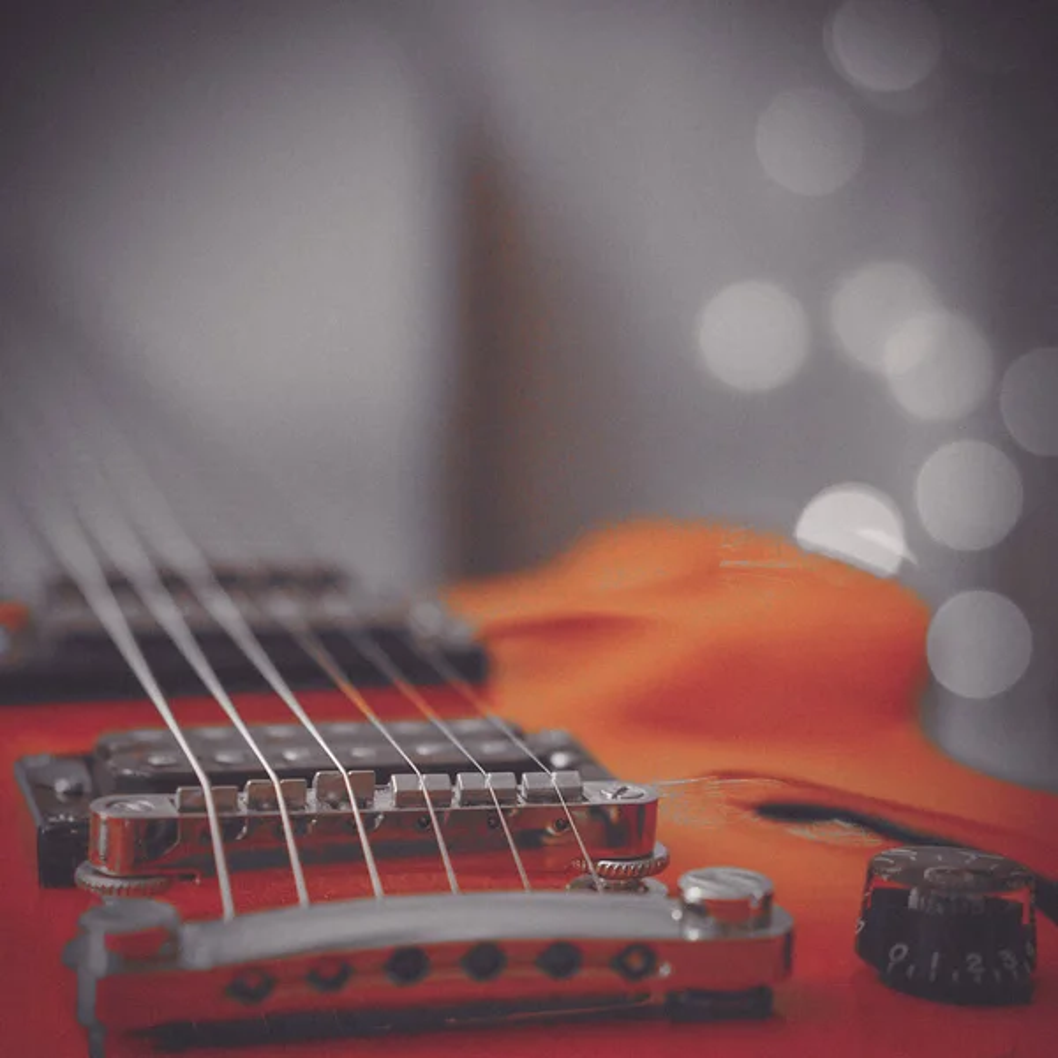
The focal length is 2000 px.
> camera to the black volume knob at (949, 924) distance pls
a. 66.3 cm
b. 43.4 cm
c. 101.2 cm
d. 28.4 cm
d
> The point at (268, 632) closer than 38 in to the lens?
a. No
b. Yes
b
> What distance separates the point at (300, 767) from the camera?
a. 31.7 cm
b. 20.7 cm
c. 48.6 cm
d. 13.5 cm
a
